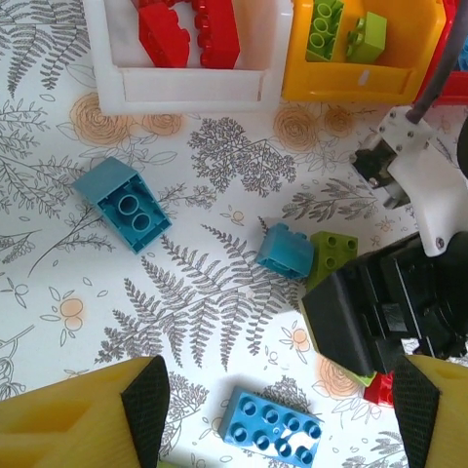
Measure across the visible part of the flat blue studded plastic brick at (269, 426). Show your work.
Physical span ~ 6.6 cm
Edges: (224, 411), (318, 443)
Span in pixels = sqrt((318 - 224)**2 + (443 - 411)**2) = 99 px
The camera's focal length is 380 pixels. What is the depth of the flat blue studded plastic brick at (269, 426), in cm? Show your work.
Distance = focal length * physical span / span in pixels = 380 * 6.6 / 99 = 25.3 cm
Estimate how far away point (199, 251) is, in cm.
26.9
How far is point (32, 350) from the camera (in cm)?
22.6
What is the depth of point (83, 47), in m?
0.269
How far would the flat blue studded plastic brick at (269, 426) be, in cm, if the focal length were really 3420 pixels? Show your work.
Distance = focal length * physical span / span in pixels = 3420 * 6.6 / 99 = 228.0 cm
